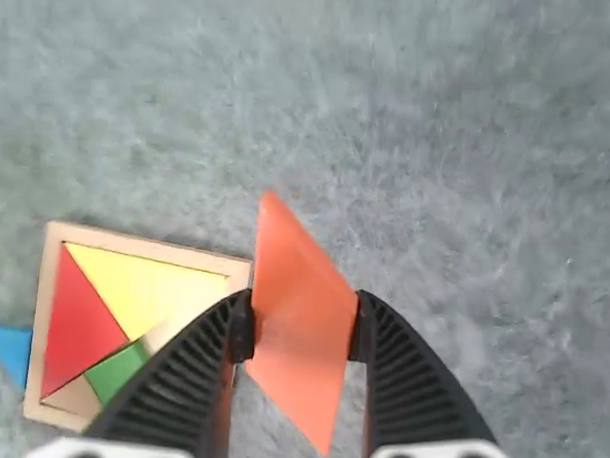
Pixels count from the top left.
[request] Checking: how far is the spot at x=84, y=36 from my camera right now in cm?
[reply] about 26.5cm
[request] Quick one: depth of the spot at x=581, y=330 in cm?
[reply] about 24.6cm
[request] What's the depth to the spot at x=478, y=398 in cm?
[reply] about 25.5cm
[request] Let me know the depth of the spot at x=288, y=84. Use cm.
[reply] about 25.4cm
